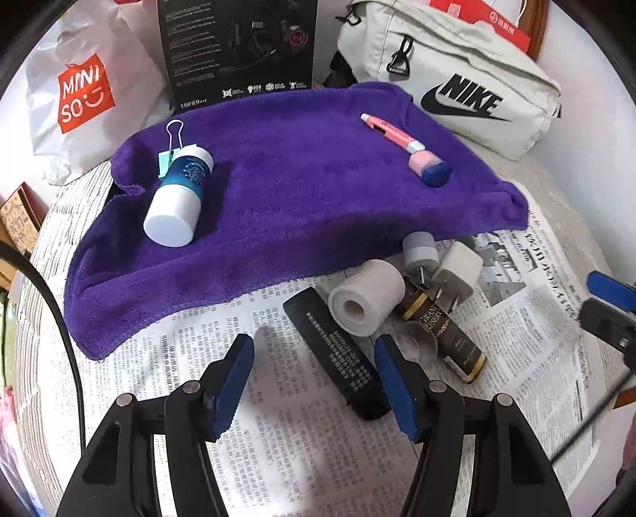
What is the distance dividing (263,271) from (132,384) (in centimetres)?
11.1

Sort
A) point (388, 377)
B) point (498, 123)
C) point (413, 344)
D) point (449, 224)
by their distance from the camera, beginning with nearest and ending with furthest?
point (388, 377) → point (413, 344) → point (449, 224) → point (498, 123)

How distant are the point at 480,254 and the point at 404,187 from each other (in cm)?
8.6

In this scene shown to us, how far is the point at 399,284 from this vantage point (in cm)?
11.8

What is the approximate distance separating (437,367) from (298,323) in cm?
8.6

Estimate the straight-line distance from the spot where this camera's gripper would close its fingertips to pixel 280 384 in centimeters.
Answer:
3.1

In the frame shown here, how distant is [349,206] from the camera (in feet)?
0.57

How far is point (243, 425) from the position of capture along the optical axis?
0.10 meters

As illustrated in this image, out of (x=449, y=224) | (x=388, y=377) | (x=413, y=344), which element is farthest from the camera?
(x=449, y=224)

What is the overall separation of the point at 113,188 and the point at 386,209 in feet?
0.70

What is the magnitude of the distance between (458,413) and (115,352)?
18.6 cm

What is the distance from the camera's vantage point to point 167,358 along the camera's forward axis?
11.9cm

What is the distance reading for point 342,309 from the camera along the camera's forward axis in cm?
11.5

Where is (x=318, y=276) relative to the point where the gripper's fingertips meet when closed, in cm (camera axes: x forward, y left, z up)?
(1.9, -0.3, 3.5)

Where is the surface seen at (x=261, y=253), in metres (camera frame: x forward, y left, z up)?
(0.118, 0.026, 0.011)

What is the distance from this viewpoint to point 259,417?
108 millimetres

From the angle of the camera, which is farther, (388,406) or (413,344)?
(413,344)

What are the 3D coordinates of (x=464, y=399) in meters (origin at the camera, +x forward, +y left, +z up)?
(0.068, -0.054, -0.044)

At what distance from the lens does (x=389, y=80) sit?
9.25 inches

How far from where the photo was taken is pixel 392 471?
0.09 meters

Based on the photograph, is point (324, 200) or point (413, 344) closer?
point (413, 344)

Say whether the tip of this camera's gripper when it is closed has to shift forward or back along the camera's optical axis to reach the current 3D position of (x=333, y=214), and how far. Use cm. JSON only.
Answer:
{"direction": "forward", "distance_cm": 3.8}

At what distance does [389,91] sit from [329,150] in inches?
5.67

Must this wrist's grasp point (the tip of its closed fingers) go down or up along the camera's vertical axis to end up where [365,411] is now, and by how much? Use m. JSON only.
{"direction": "down", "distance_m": 0.032}

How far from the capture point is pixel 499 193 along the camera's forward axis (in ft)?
0.49

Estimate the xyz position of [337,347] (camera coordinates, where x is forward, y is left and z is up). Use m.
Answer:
(0.118, -0.012, -0.036)
